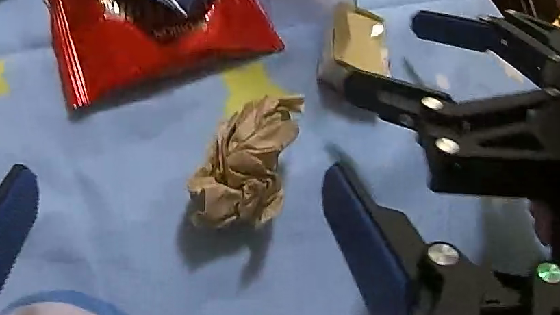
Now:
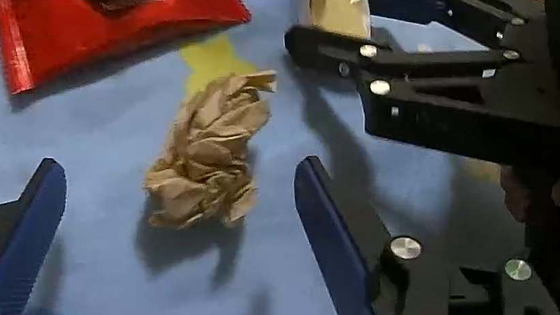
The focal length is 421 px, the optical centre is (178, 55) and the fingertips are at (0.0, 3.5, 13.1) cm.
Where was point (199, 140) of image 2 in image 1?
[236, 152]
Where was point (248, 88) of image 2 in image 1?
[280, 109]
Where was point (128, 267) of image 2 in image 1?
[169, 262]
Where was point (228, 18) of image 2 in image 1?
[265, 47]
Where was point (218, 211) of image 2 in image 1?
[250, 214]
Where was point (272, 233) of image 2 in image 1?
[298, 235]
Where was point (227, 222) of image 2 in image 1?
[257, 225]
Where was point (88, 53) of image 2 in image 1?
[140, 74]
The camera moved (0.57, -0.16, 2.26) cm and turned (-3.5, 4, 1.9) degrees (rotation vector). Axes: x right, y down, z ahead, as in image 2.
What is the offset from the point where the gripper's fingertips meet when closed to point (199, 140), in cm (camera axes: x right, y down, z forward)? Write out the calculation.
In image 1: (236, 152)
Lens distortion: too large to triangulate
Estimated depth ≈ 13.6 cm
Right of the camera = (x - centre x) · depth / focal length = (199 - 178) · 13.6 / 421 = 0.7 cm
Down from the camera = (y - centre y) · depth / focal length = (140 - 55) · 13.6 / 421 = 2.7 cm
Offset = (right, down, depth) - fingertips = (0.7, 2.7, 13.6) - (0.0, 3.5, 13.1) = (0.7, -0.8, 0.5) cm
Between the fingers? maybe
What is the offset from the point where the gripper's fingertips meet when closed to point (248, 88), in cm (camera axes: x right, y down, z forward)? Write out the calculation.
In image 1: (280, 109)
Lens distortion: small
With the camera's turn undone = (280, 109) rotated by (3.5, -4, -1.9) degrees = (250, 80)
Shift in y = 80 - 88 = -8 px, too small to triangulate
Estimated depth ≈ 14.7 cm
Right of the camera = (x - centre x) · depth / focal length = (248 - 178) · 14.7 / 421 = 2.4 cm
Down from the camera = (y - centre y) · depth / focal length = (88 - 55) · 14.7 / 421 = 1.2 cm
Offset = (right, down, depth) - fingertips = (2.4, 1.2, 14.7) - (0.0, 3.5, 13.1) = (2.4, -2.3, 1.6) cm
Between the fingers? no
